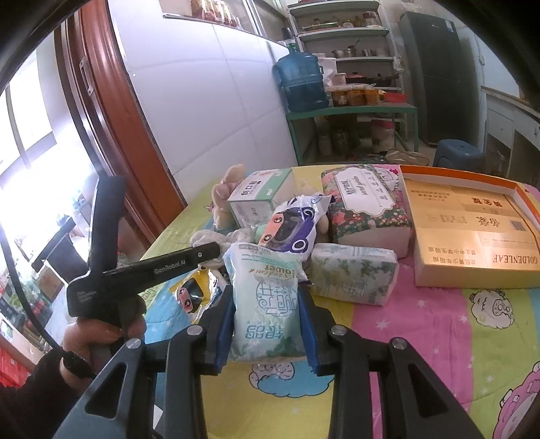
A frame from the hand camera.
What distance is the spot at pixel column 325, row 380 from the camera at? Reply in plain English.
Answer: From the lens, the spot at pixel column 325, row 380 is about 13.7 centimeters away.
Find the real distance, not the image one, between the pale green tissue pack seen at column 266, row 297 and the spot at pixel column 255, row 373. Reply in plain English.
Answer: Going straight from the pale green tissue pack seen at column 266, row 297 to the spot at pixel column 255, row 373 covers 10.8 centimeters.
